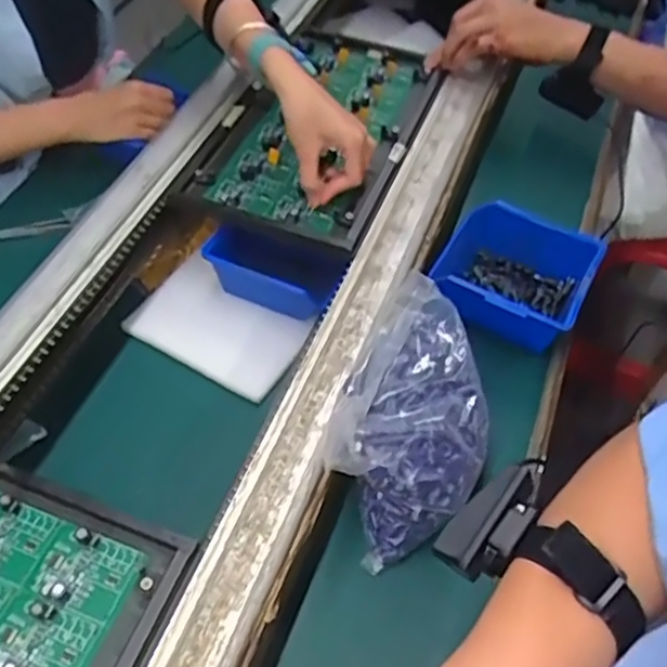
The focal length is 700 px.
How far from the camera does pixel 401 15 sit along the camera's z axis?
97.4 cm

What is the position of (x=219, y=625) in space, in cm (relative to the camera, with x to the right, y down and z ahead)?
(-7.0, 17.9, 42.9)

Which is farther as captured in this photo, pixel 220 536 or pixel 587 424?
pixel 587 424

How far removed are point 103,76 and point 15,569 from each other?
0.66 m

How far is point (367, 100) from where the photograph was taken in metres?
0.76

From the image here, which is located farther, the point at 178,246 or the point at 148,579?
the point at 178,246

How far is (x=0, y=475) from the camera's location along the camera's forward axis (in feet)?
1.61

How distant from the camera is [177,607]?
1.440 ft

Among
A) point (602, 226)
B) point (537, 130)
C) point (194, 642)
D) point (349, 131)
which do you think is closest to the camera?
point (194, 642)

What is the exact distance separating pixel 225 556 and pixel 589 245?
408mm

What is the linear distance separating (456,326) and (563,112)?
15.43 inches

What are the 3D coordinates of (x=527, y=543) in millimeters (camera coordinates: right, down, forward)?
(108, 116, 389)

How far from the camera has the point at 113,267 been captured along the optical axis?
2.046 ft

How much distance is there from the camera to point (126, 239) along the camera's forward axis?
2.078 ft

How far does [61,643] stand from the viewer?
1.413ft

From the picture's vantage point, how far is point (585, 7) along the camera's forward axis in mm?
900

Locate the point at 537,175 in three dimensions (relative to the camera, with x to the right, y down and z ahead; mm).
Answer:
(253, -195, 867)

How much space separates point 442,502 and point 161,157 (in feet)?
1.41

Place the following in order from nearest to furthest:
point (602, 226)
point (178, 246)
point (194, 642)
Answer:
point (194, 642) < point (178, 246) < point (602, 226)

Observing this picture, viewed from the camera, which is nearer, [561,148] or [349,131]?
[349,131]

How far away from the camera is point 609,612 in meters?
0.35

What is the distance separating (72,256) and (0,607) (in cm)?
29.5

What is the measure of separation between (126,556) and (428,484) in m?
0.21
